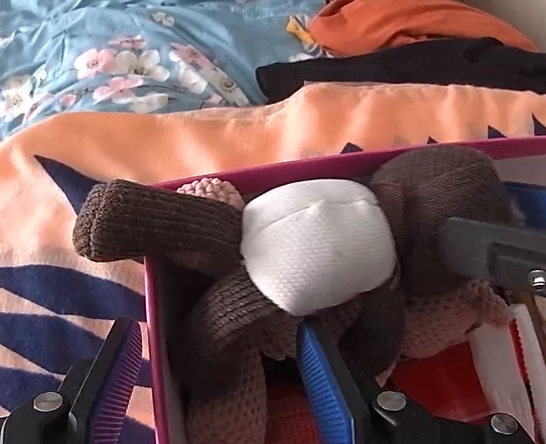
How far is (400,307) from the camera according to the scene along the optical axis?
0.431 feet

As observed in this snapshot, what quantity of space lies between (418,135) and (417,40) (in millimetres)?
355

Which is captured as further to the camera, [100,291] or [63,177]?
[63,177]

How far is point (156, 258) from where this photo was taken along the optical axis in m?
0.120

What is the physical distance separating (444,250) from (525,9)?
6.933 feet

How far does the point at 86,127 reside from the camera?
1.009ft

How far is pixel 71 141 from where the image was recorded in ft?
0.983

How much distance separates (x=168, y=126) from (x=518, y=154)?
0.894 ft

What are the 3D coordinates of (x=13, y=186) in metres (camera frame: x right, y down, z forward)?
(-0.219, -0.031, 0.285)

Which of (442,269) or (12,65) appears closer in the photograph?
(442,269)

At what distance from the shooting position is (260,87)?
53.8cm

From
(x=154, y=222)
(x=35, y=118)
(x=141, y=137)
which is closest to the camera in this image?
(x=154, y=222)

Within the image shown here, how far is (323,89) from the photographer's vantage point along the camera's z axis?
1.113 ft

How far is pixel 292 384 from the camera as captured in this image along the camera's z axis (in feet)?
0.558

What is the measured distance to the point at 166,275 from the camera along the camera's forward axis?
124mm

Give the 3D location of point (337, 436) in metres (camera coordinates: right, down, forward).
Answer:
(0.015, 0.047, 0.078)

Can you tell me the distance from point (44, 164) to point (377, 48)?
20.87 inches

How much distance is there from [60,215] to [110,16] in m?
0.520

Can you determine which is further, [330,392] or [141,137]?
[141,137]

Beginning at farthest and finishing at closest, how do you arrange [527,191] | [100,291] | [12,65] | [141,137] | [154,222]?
[12,65], [141,137], [100,291], [527,191], [154,222]

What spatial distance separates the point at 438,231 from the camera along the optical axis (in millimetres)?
124

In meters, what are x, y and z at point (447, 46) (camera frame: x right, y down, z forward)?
(0.277, -0.266, 0.528)

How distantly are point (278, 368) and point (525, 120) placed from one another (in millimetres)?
361
